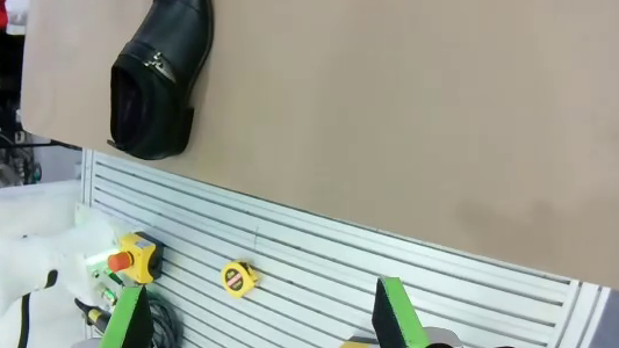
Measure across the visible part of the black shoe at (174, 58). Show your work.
Actual size ≈ 10.1 cm
Opposite edges: (124, 46), (202, 65)
Size in pixels = √((202 − 124)² + (65 − 46)²) = 80 px
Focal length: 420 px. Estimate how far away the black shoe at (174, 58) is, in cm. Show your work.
Distance from the camera = focal length × actual size ÷ size in pixels = 420 × 10.1 ÷ 80 = 53.0 cm
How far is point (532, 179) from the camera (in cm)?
32.7
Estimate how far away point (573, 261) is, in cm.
30.6
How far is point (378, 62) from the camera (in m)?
0.41
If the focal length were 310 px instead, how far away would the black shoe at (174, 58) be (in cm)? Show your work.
Distance from the camera = focal length × actual size ÷ size in pixels = 310 × 10.1 ÷ 80 = 39.1 cm
